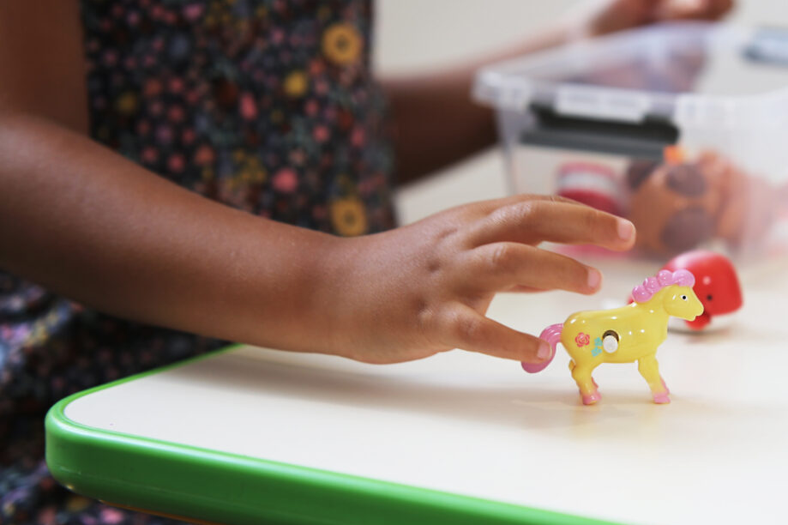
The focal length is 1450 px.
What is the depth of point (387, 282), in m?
0.521
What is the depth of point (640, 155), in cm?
71.1
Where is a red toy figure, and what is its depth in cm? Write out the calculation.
Position in the image: (710, 284)
Edge pixels: (694, 250), (724, 313)
Size in the image = √((724 − 694)² + (313 − 250)²) = 70 px
True size ≈ 2.9 cm
Distance from the camera = focal length × true size ÷ size in the image = 1450 × 2.9 ÷ 70 = 60.1 cm
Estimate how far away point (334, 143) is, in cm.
79.2
